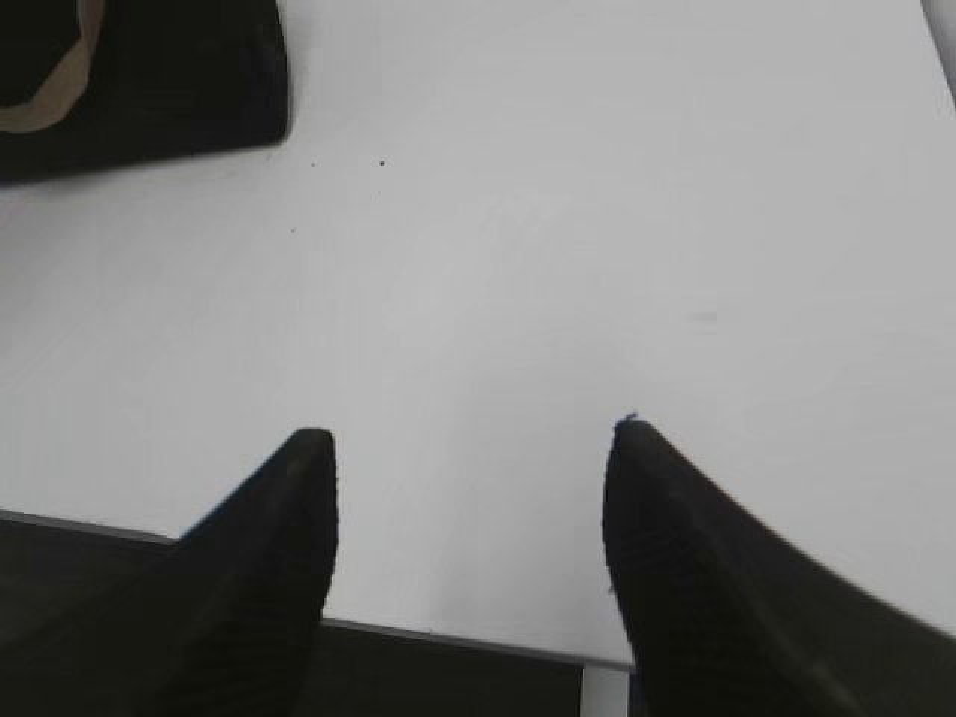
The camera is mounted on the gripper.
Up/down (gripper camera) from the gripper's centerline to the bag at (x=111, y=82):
up
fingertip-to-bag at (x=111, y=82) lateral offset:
18 centimetres to the left
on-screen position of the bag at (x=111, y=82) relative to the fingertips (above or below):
above
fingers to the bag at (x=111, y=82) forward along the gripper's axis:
31 centimetres
